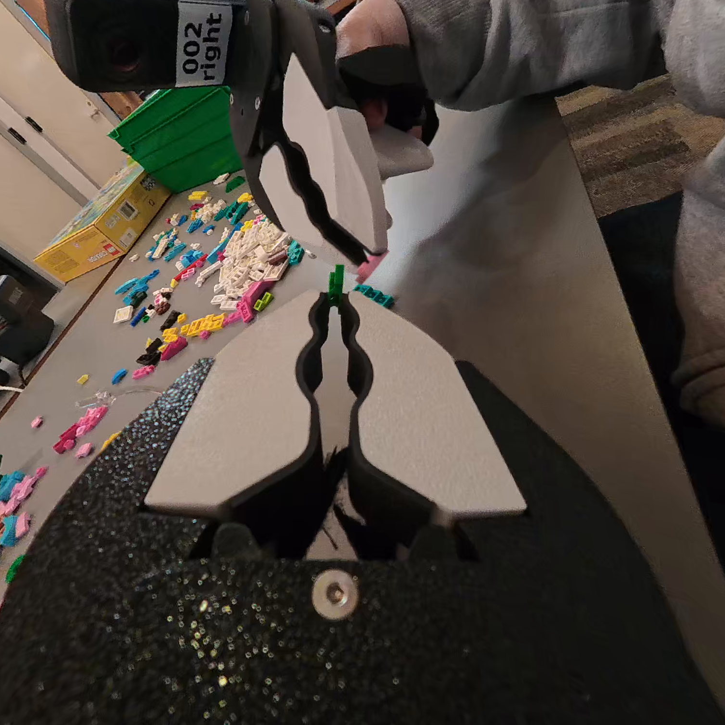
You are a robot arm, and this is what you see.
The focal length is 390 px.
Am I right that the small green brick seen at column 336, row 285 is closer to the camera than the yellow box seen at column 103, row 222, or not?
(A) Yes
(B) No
(A) Yes
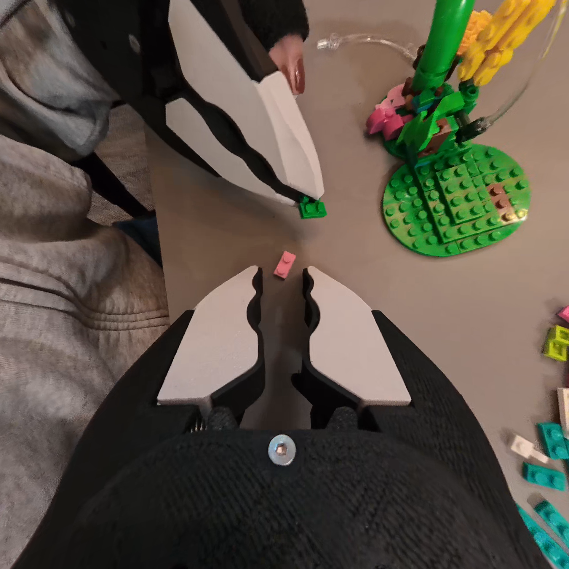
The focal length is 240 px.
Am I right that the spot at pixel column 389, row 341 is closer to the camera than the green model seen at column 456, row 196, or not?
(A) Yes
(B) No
(A) Yes
